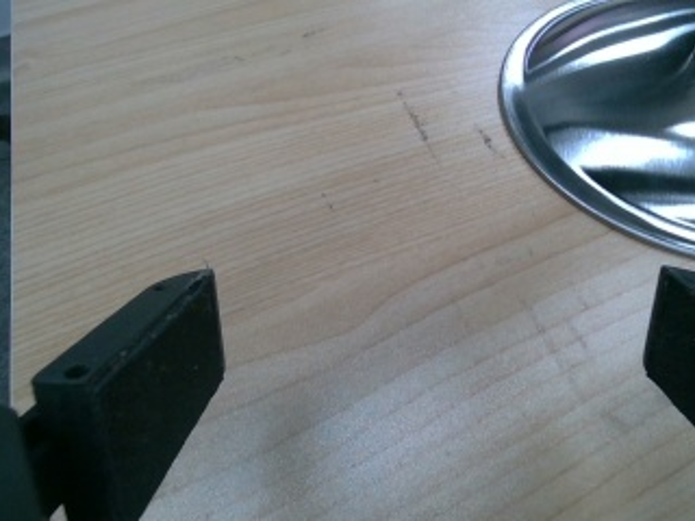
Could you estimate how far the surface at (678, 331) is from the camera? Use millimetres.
82 millimetres.

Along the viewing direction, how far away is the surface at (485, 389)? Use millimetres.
Close to 127 millimetres.

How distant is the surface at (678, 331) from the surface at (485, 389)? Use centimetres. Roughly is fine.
That's roughly 6 centimetres.

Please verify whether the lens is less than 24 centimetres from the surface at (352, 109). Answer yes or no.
Yes

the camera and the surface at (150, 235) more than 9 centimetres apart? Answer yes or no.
Yes

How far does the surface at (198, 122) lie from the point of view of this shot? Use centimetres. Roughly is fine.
I'd estimate 19 centimetres.

